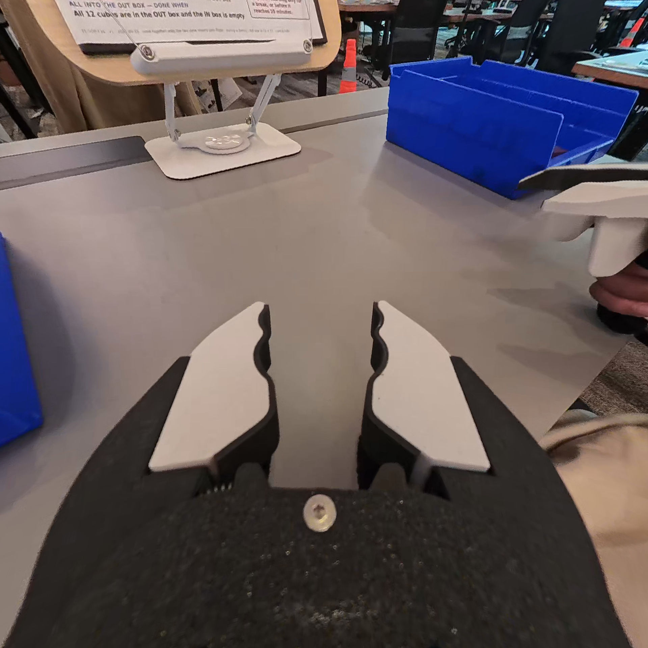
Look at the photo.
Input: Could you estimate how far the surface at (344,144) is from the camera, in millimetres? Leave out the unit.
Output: 491
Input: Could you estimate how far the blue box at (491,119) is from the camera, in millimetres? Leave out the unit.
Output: 352
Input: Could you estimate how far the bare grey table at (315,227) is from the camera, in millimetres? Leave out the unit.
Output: 327
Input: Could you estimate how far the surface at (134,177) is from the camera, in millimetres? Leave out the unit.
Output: 389
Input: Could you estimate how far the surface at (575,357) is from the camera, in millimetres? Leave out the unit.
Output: 225
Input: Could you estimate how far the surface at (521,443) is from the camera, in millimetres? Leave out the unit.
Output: 65
